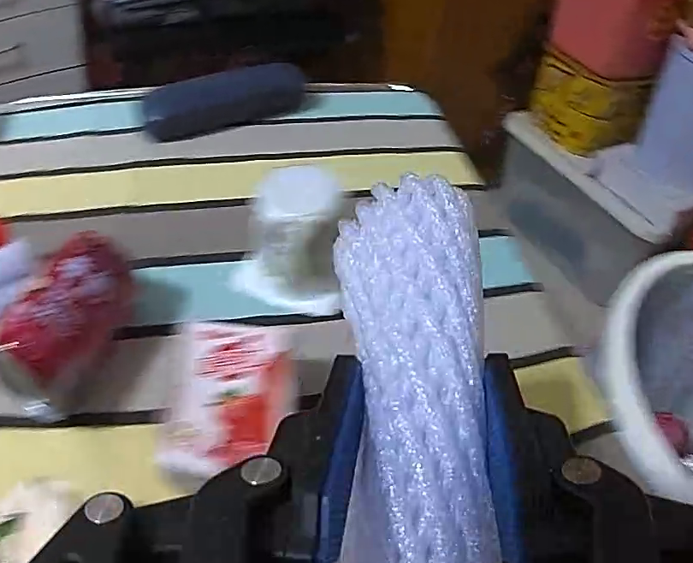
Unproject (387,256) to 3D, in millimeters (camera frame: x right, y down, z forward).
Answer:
(9, -6, 117)

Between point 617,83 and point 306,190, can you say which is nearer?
point 306,190

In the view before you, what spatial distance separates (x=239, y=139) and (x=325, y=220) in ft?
0.569

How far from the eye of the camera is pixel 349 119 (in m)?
0.428

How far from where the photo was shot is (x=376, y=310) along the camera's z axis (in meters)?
0.111

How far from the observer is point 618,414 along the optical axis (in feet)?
0.796

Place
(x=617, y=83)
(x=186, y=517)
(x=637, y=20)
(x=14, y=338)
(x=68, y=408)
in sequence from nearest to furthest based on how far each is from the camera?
(x=186, y=517)
(x=14, y=338)
(x=68, y=408)
(x=637, y=20)
(x=617, y=83)

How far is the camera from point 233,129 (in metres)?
0.402

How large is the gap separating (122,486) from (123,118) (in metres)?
0.310

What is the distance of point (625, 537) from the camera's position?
58mm

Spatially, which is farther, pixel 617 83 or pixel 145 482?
pixel 617 83

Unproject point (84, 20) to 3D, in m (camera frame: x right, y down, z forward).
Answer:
(-0.546, -0.500, 0.869)

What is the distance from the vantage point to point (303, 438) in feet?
0.299

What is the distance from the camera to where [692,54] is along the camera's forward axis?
0.682m

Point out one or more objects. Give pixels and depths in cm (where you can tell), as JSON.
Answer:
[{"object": "dark blue case", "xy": [220, 94], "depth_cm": 39.3}, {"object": "white foam net sleeve", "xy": [411, 331]}, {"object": "striped table", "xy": [25, 177], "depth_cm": 34.0}, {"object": "red can", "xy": [70, 320], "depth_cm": 21.3}, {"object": "strawberry milk carton", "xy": [231, 397], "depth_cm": 20.8}, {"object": "pink bin", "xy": [613, 17], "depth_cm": 73.0}]

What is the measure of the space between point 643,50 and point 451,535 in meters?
0.969

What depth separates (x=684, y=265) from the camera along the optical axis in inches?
12.70

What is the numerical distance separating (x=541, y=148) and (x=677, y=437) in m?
0.742
